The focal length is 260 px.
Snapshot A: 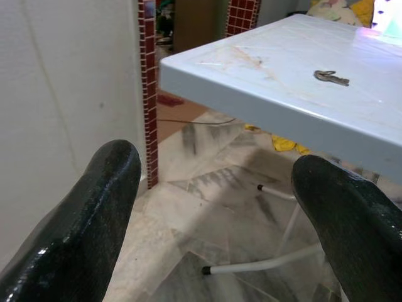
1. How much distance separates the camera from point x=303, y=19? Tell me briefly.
Depth: 802 mm.
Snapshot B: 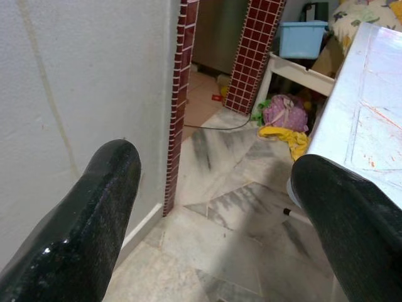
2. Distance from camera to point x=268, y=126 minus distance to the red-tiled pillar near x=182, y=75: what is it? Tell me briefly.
Roughly 853 mm.
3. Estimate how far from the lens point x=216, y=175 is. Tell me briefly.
Estimated at 1188 mm.
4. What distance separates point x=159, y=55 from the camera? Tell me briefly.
Approximately 556 mm.
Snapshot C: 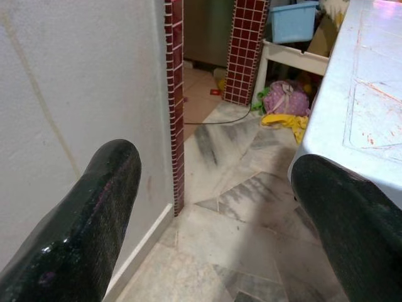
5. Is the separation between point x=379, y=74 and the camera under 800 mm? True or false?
true
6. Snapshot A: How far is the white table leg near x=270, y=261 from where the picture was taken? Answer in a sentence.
I'd estimate 791 mm.
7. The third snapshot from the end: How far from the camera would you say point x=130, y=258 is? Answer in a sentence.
It's roughly 889 mm from the lens.
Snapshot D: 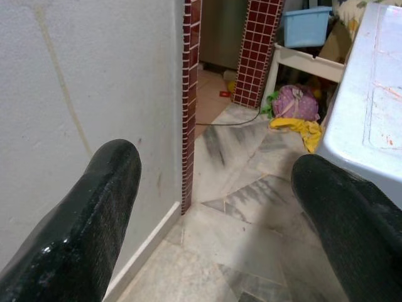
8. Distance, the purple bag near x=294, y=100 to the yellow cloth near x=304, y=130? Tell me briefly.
Roughly 181 mm in a straight line.
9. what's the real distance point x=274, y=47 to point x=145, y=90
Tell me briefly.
roughly 1102 mm
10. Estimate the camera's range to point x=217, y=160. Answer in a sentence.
It's 1240 mm away.
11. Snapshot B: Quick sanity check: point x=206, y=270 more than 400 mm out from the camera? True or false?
true
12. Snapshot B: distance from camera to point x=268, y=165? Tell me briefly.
1297 mm or so.
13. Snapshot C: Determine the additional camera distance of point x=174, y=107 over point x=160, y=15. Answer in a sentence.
It's 149 mm deeper.
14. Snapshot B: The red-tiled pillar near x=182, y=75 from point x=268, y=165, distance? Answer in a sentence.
That's roughly 806 mm.
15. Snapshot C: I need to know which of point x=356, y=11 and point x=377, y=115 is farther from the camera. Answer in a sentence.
Point x=356, y=11 sits farther back.
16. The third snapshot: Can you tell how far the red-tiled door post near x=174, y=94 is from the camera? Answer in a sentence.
The red-tiled door post near x=174, y=94 sits about 653 mm away.
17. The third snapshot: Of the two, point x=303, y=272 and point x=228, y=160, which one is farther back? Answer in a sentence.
The farther one is point x=228, y=160.
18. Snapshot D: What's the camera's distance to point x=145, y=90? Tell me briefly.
Somewhere near 542 mm.
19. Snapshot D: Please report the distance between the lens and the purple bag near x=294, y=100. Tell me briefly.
1451 mm, roughly.
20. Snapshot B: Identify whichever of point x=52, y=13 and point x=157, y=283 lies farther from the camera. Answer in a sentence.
The farther one is point x=157, y=283.
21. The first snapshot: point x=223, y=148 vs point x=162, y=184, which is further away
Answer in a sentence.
Point x=223, y=148 is the more distant one.
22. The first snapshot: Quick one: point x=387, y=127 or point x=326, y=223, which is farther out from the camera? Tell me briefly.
Point x=387, y=127, by depth.
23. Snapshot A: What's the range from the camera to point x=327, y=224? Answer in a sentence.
It's about 81 mm away.
